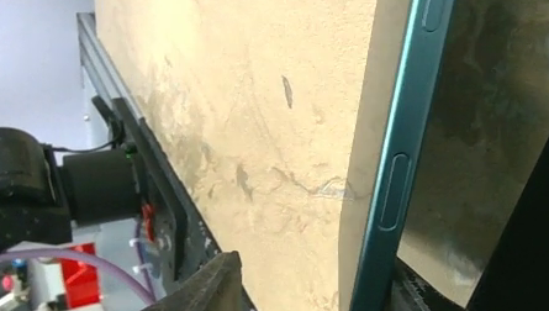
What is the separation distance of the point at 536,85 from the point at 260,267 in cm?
19.9

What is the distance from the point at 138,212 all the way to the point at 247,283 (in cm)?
18.1

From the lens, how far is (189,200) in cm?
39.4

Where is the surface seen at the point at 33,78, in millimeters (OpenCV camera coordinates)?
(-297, -94, 690)

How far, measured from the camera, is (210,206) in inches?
14.03

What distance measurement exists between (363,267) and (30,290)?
161.4cm

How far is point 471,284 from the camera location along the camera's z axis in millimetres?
151

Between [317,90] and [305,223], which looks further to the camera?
[305,223]

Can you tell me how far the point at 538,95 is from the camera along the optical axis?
124mm

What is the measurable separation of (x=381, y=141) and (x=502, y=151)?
0.048 metres

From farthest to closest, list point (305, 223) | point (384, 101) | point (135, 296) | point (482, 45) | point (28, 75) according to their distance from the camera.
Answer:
1. point (28, 75)
2. point (135, 296)
3. point (305, 223)
4. point (482, 45)
5. point (384, 101)

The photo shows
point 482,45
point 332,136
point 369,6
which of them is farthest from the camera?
point 332,136

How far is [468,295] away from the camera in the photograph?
5.98 inches

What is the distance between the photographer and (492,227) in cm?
14.1

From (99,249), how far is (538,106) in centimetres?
82.9

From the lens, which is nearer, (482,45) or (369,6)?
(482,45)

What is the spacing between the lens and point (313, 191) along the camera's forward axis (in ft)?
0.751

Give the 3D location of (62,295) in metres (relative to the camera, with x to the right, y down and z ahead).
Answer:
(-0.603, 0.401, 1.535)

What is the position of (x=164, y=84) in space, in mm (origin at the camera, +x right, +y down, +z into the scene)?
(-81, -52, 409)

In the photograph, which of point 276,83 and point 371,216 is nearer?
point 371,216

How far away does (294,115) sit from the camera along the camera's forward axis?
0.770 feet

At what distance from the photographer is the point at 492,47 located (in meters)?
0.134

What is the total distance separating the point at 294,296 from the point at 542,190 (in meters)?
0.165
